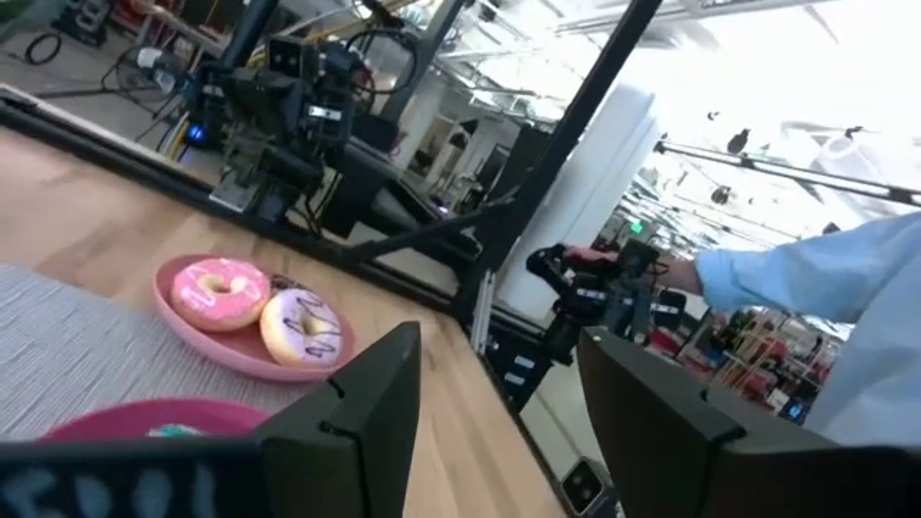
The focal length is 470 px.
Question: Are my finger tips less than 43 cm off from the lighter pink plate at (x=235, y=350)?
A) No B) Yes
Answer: B

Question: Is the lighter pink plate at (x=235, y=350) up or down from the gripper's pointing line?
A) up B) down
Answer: B

